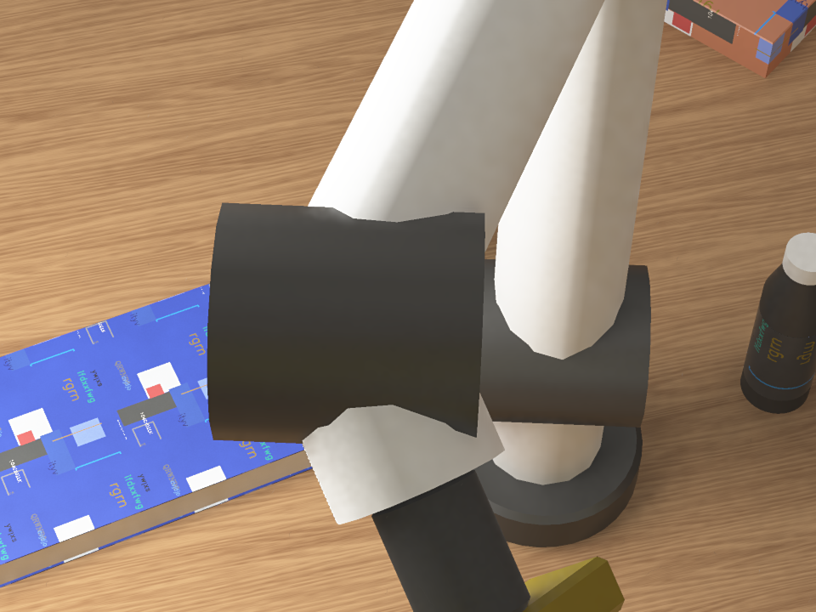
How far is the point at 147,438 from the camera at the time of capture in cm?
131.9

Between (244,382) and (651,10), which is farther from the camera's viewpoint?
(651,10)

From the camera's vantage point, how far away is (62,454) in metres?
1.311

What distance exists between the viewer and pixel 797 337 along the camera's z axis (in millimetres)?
1301

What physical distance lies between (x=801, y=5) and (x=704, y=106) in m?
0.104

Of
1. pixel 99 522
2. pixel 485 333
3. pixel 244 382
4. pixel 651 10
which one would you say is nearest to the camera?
pixel 244 382

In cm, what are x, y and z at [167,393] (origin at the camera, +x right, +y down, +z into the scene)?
(-15.2, 5.5, 133.9)

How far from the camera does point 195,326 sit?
1.371 metres

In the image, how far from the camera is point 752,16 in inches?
60.19

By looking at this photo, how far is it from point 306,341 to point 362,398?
0.031m

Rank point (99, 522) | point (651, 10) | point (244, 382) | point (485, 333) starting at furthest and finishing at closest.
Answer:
point (99, 522)
point (485, 333)
point (651, 10)
point (244, 382)

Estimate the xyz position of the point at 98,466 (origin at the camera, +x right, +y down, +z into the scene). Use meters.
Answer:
(-0.191, 0.099, 1.306)

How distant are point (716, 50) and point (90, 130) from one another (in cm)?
45.9

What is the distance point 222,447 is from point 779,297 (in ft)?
1.164

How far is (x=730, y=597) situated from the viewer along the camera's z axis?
4.226 ft

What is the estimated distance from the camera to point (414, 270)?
2.636 feet

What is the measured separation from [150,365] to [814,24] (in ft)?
1.870

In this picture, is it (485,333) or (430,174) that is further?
(485,333)

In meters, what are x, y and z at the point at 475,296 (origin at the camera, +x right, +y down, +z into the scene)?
(0.026, -0.004, 0.800)

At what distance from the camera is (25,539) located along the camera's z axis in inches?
50.19

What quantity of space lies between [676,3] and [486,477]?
17.38 inches

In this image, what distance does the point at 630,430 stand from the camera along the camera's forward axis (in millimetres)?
1317
